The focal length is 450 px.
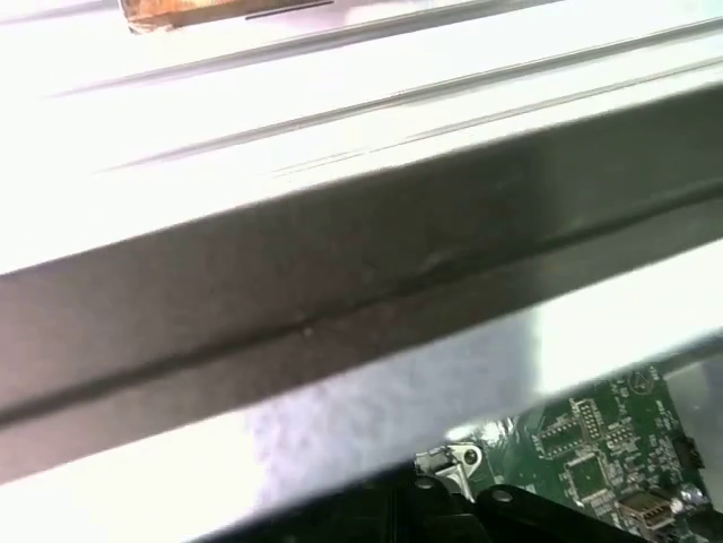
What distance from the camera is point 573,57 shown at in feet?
0.78

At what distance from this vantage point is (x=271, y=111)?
0.21 meters

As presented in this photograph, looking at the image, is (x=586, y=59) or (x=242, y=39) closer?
(x=242, y=39)

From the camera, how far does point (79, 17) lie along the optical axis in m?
0.20

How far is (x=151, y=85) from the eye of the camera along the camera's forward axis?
205 millimetres

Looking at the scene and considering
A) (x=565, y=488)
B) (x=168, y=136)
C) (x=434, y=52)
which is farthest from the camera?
(x=434, y=52)

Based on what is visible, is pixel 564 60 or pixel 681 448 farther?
pixel 564 60

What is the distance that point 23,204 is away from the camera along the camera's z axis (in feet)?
0.63

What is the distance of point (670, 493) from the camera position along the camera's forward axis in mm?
187

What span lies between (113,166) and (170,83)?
0.05 m

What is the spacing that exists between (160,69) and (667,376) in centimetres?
28.2

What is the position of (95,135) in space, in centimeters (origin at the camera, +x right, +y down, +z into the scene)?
(-11.9, -6.4, 19.9)

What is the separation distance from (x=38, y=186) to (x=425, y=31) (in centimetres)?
19.8

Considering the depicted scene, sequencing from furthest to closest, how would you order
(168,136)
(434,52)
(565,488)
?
(434,52) > (168,136) > (565,488)

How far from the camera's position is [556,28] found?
238 millimetres

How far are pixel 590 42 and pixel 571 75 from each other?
0.076 ft

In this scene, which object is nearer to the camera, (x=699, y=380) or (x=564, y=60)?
(x=699, y=380)

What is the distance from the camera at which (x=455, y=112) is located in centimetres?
22.6

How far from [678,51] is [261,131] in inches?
9.21

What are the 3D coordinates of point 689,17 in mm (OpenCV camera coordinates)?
(185, -146, 249)

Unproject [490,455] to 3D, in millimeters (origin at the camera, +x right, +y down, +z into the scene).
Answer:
(53, 72, 181)

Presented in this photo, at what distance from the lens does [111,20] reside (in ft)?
0.67

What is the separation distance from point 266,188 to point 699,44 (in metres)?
0.25
